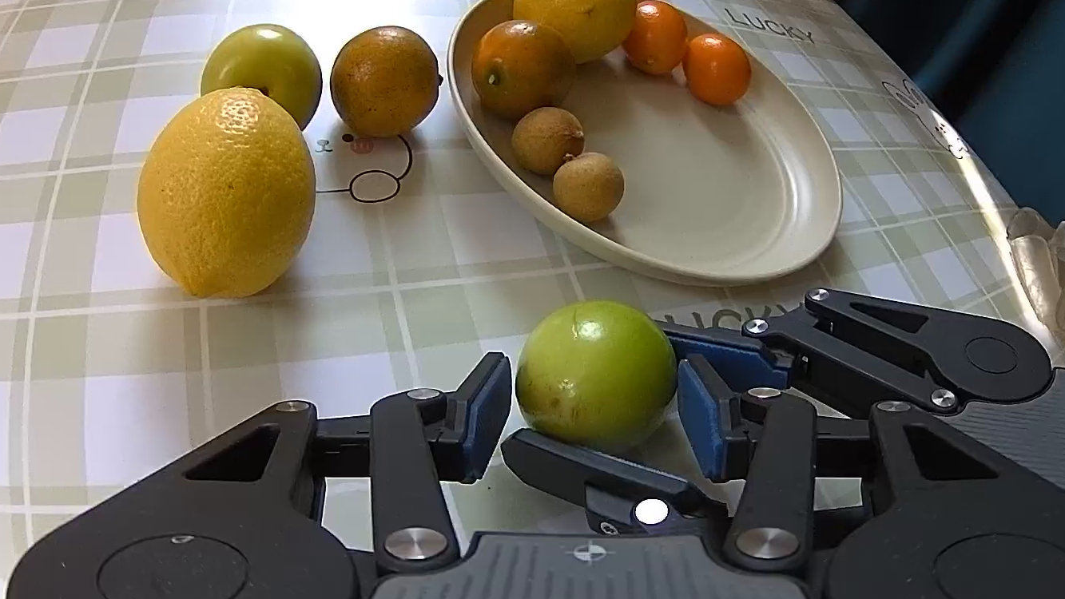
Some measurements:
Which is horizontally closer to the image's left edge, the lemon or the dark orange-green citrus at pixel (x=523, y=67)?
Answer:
the lemon
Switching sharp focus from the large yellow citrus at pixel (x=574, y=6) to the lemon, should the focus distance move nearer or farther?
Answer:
nearer
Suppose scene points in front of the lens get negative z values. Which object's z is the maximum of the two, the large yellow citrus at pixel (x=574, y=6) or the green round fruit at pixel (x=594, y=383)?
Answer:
the green round fruit
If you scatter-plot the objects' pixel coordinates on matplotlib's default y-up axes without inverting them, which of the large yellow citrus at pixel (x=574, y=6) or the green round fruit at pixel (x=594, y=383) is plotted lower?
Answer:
the large yellow citrus
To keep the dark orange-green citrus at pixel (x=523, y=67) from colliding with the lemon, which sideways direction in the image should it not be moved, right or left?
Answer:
left
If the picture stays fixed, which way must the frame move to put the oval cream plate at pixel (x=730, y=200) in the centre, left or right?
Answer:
right
